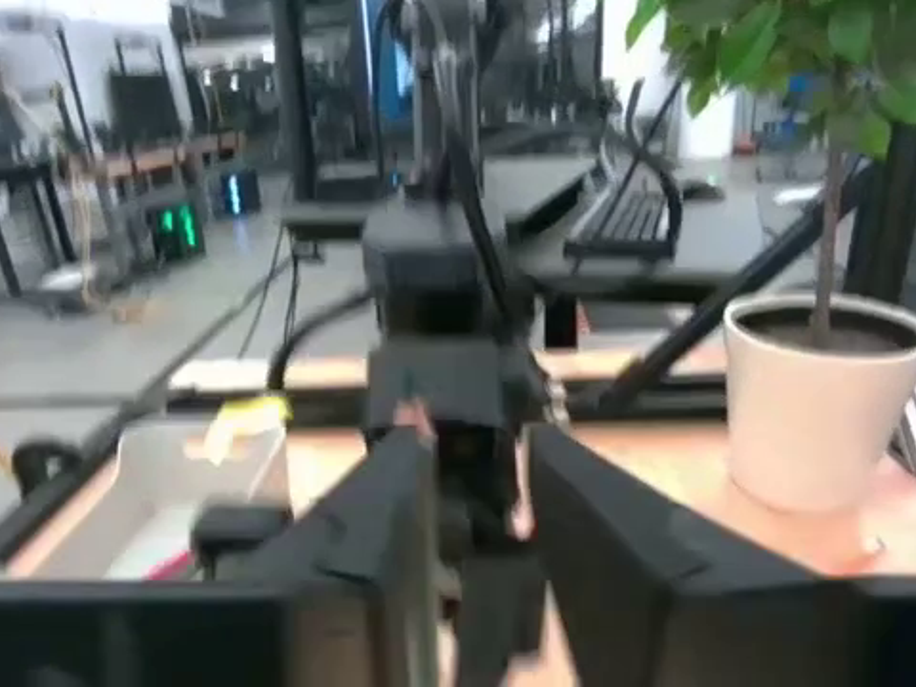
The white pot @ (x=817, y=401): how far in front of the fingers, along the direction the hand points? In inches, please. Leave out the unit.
11.4

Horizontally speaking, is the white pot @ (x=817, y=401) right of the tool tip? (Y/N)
Y.

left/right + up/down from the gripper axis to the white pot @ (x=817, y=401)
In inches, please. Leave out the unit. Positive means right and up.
(10.4, -4.9)

